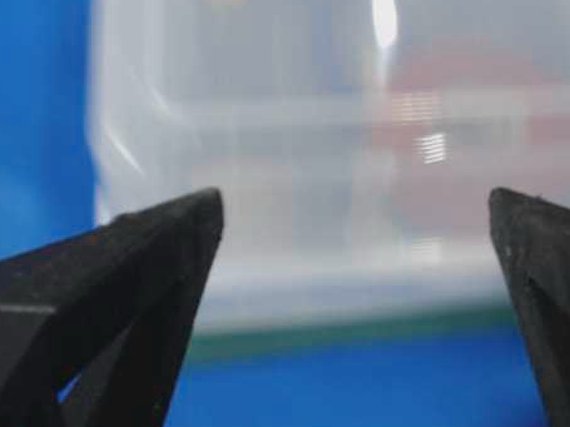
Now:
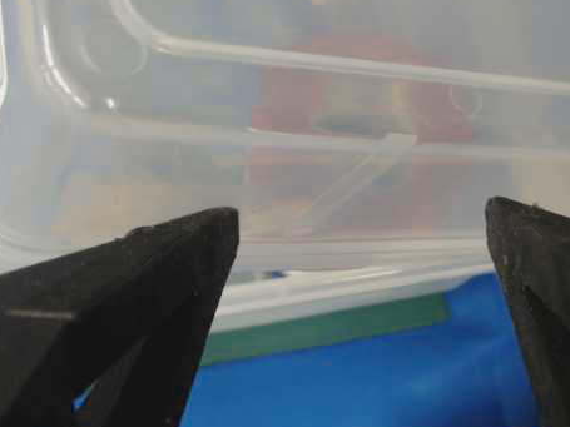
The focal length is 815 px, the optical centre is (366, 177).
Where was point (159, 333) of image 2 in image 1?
on the gripper
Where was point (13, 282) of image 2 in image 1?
on the gripper
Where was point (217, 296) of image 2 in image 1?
on the gripper
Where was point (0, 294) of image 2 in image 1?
on the gripper
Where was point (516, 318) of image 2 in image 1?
on the gripper
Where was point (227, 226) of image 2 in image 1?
on the gripper
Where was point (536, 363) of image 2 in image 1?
on the gripper
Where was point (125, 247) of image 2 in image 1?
on the gripper
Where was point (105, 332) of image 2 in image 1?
on the gripper
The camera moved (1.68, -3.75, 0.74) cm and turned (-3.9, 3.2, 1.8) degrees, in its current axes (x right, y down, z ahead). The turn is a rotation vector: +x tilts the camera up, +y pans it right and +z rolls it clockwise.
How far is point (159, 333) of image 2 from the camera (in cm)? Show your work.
Match in image 1: it moves with the camera, so can't triangulate
Estimated depth ≈ 12.4 cm
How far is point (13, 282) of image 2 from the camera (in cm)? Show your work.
Match in image 1: it moves with the camera, so can't triangulate
Estimated depth ≈ 9.9 cm
